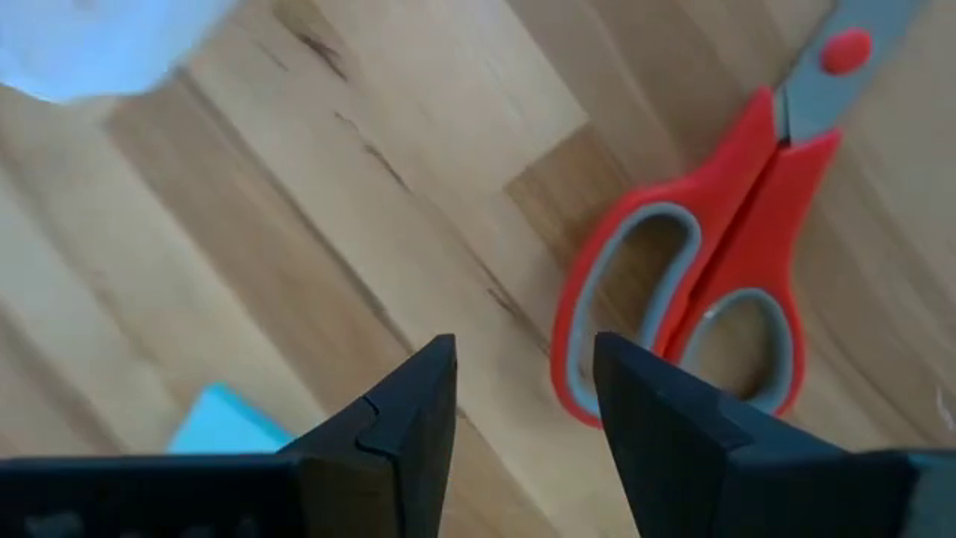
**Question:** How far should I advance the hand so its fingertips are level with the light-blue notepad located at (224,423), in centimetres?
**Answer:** 5.3 cm.

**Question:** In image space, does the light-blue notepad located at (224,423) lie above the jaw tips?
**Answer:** No.

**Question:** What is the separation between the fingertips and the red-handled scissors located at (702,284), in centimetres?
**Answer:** 6.1 cm.

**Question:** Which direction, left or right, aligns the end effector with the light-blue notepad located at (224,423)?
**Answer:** Left.

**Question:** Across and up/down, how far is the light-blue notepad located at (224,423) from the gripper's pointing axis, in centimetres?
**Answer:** Left: 10.9 cm, then down: 6.1 cm.

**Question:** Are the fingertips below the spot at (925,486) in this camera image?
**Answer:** No.

